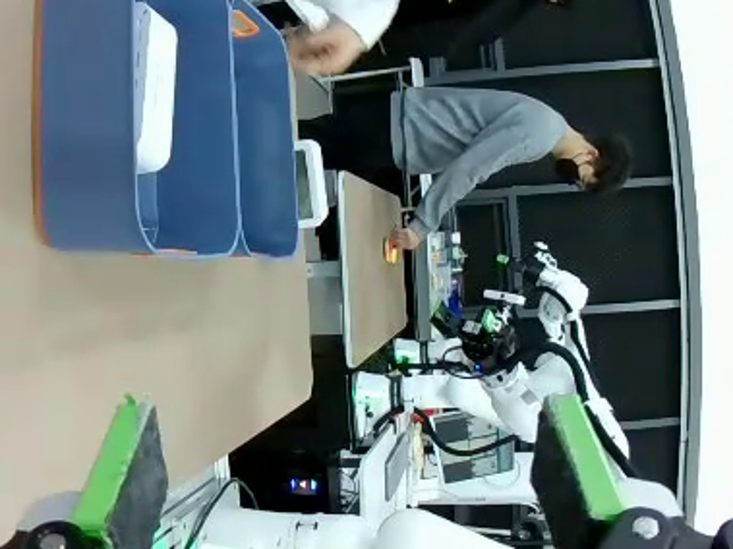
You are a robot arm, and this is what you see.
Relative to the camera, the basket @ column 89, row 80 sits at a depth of 0.46 m.
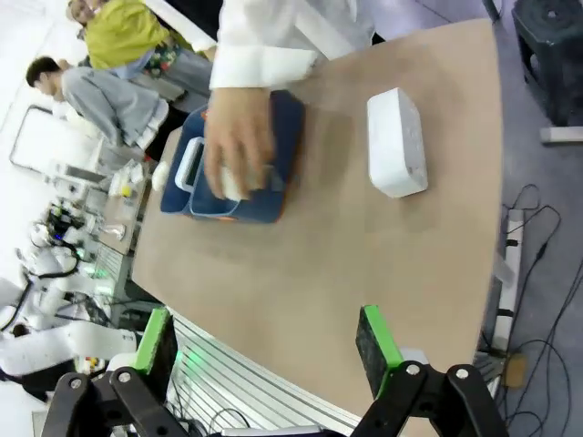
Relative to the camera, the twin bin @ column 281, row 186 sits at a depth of 0.59 m.
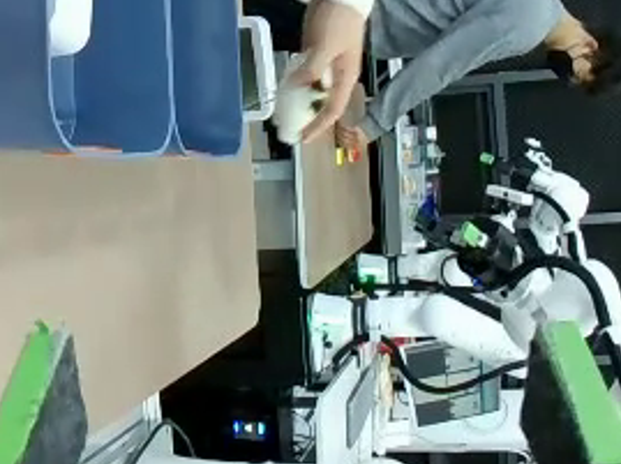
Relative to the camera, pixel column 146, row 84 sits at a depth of 0.65 m.
